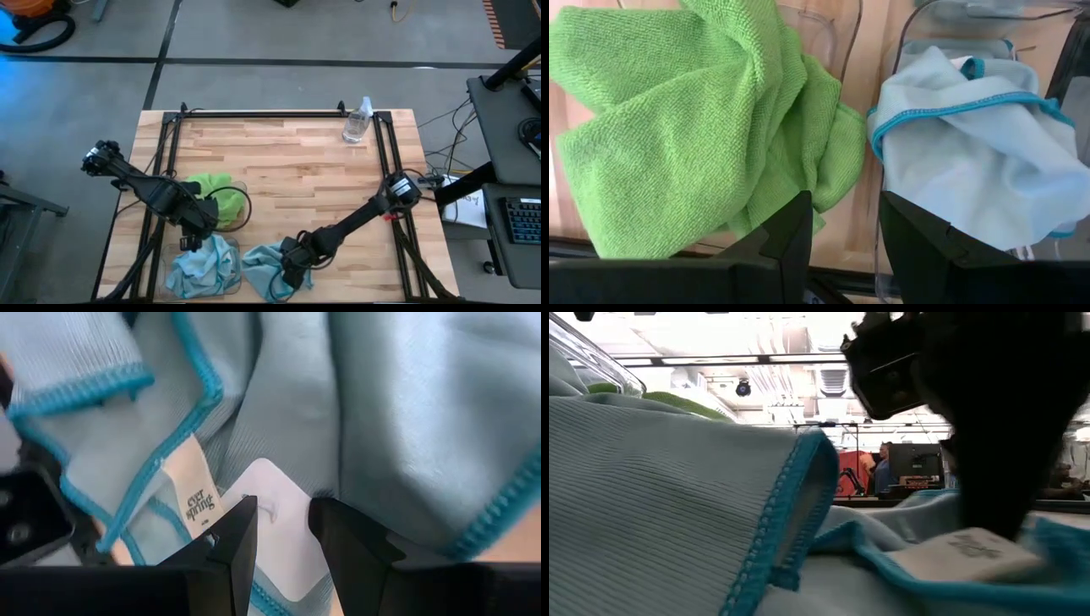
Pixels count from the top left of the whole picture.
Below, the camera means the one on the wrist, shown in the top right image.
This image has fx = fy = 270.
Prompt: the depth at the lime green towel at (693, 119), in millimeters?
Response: 151 millimetres

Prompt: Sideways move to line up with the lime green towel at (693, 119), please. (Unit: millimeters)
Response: Left by 81 millimetres

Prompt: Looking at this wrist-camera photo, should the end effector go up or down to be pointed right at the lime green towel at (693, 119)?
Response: Up

